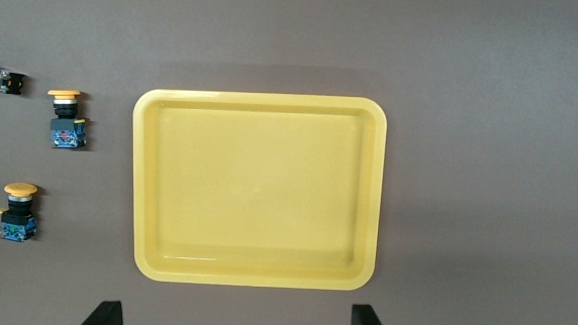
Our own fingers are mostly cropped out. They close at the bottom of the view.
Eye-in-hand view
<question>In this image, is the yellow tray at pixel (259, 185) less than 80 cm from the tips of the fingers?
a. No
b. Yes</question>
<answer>b</answer>
